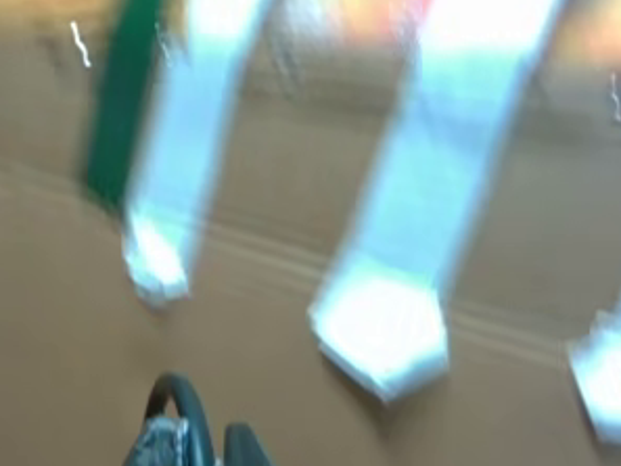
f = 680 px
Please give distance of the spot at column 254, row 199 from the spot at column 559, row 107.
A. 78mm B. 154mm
B.
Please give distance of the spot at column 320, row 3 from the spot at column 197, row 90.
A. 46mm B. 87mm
B.
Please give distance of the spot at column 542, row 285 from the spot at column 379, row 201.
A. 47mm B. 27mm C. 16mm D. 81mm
D.
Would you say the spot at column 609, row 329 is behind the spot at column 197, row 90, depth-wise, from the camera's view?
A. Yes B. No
B.
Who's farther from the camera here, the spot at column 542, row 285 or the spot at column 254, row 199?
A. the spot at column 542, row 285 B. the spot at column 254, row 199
B.
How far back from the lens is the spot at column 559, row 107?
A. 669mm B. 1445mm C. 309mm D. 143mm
C.
